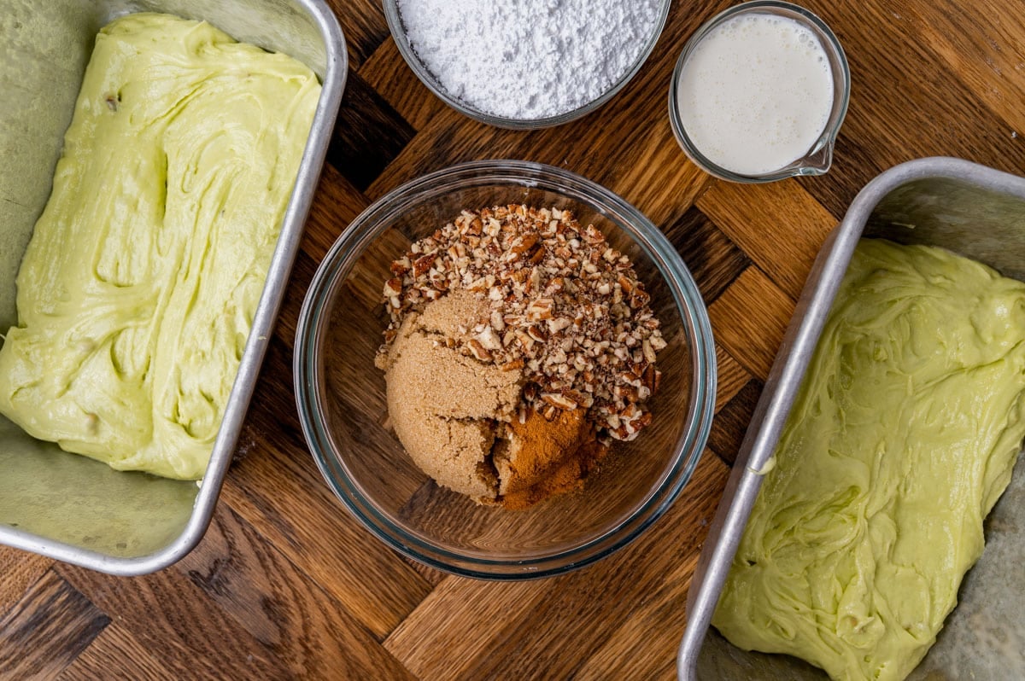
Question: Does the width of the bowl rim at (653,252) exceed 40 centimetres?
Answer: no

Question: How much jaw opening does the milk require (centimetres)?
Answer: 6.4 centimetres

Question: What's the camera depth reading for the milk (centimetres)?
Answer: 37.6 centimetres

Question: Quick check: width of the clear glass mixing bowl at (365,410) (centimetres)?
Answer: 17.7 centimetres

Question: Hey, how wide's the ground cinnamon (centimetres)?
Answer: 4.4 centimetres

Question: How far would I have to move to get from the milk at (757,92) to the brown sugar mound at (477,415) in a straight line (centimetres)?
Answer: 18.1 centimetres

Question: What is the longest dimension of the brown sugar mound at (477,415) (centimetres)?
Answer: 8.7 centimetres

